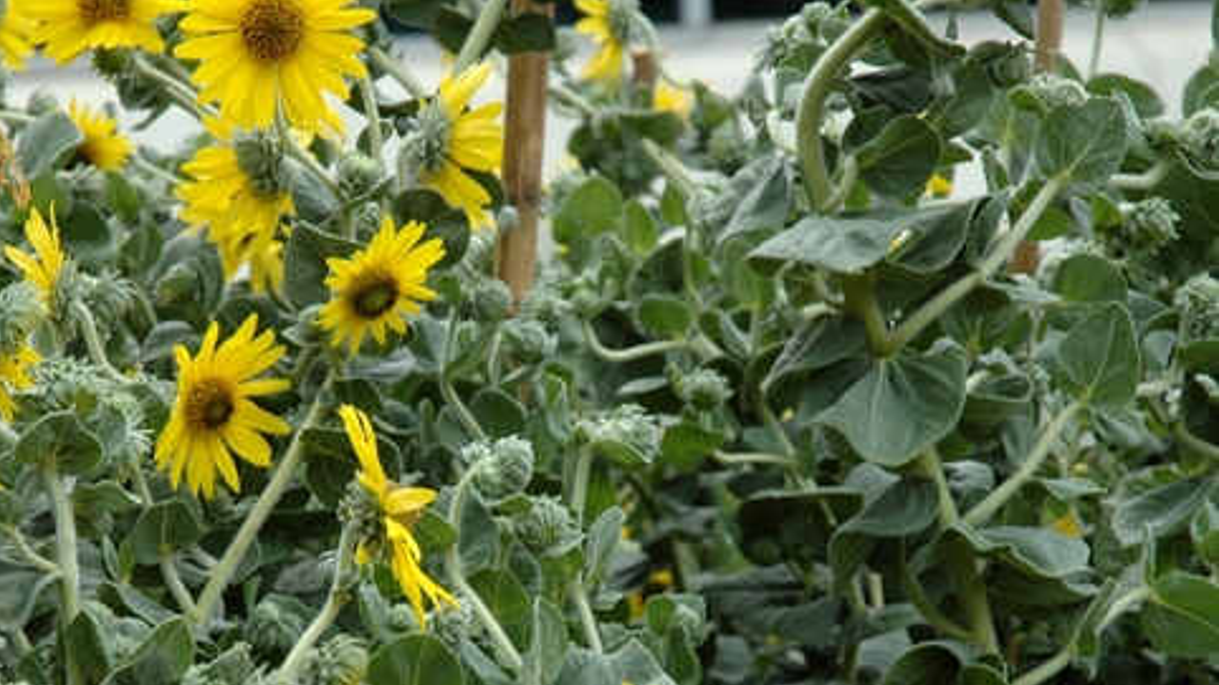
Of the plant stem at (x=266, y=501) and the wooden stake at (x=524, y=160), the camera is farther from the wooden stake.
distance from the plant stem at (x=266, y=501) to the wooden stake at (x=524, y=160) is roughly 0.48 metres
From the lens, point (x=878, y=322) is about 1.48 metres away.
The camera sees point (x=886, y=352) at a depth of 1.48 metres.
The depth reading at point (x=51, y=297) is 1.50 metres.
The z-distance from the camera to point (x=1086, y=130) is 1.50 metres.
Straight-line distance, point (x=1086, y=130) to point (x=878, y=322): 0.14 metres.
